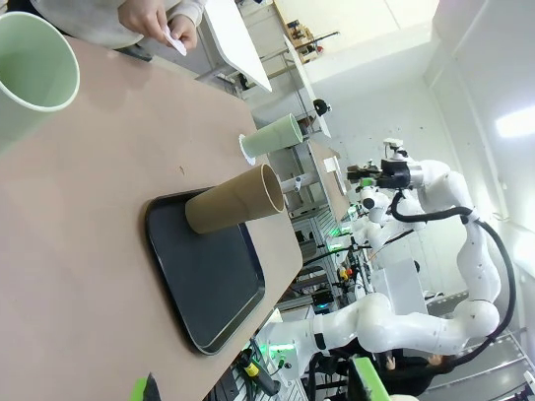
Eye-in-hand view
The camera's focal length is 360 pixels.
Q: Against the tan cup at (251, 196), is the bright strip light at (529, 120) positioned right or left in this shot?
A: Right.
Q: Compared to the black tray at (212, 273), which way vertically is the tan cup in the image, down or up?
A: Up.
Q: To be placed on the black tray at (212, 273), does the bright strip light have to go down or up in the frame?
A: Down.
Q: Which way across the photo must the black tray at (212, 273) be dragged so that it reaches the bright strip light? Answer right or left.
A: Right.
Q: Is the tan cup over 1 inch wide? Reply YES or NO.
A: YES.
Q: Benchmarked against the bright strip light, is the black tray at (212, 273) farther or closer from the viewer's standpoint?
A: Closer.
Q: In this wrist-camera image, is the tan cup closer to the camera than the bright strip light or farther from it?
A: Closer.
